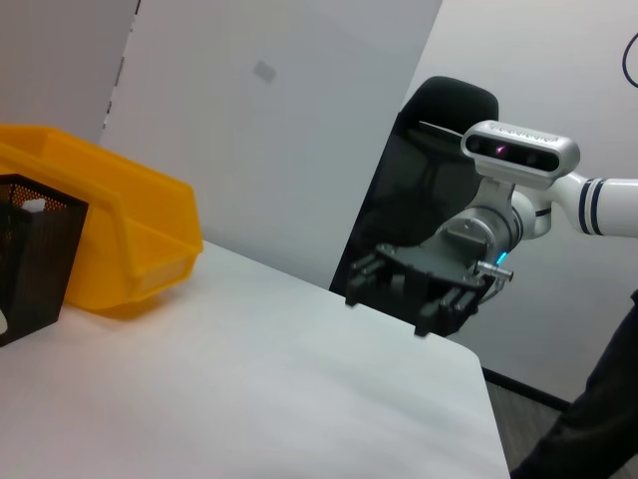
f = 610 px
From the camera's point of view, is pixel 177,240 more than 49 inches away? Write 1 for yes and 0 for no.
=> 0
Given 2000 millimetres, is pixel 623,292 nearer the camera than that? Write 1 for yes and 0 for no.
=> 0
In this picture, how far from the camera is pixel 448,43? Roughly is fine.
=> 251 centimetres
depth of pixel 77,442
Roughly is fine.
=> 39 centimetres
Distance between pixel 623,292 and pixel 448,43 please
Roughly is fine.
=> 135 centimetres
